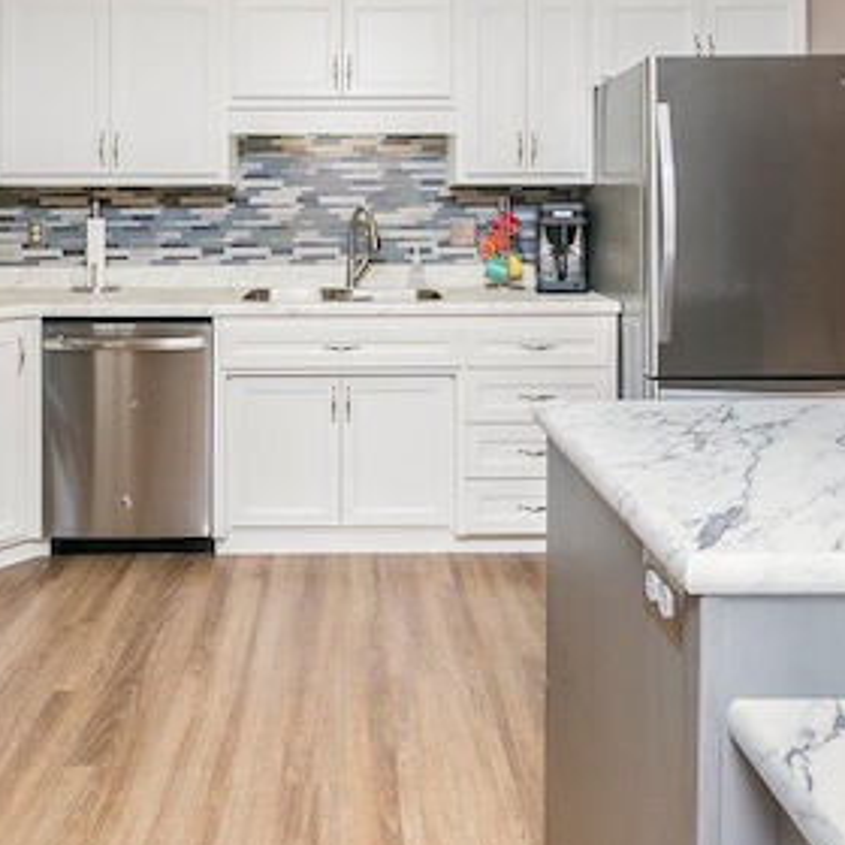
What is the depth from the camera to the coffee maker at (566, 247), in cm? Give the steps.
Edges: (562, 201), (562, 292)
Actual size across the line of sight ≈ 36.9 cm
Size in the image = 292 − 201 = 91 px
Focal length ≈ 1050 px
Distance = focal length × actual size / size in the image = 1050 × 36.9 / 91 = 425.8 cm
